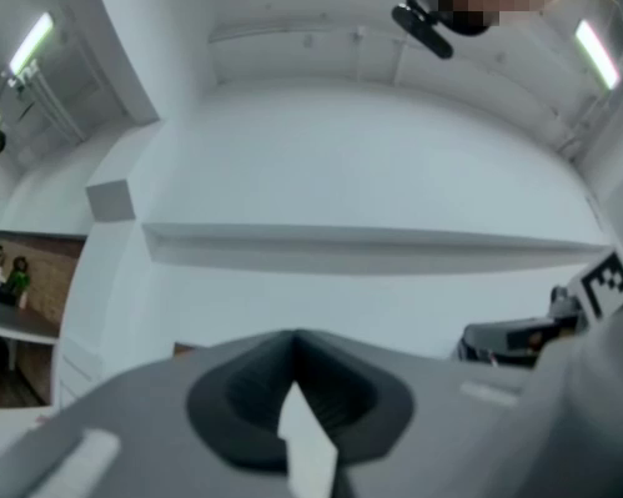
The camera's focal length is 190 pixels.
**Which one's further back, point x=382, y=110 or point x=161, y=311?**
point x=382, y=110

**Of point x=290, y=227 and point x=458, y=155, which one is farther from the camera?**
point x=458, y=155

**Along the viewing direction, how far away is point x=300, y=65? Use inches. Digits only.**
50.8

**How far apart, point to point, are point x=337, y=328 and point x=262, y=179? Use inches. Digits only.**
29.1

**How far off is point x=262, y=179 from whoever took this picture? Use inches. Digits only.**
32.5

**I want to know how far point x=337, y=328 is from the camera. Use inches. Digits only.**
29.0

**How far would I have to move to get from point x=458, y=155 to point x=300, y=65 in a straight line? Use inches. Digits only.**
60.8

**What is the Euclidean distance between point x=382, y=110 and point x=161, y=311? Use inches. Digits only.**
72.9

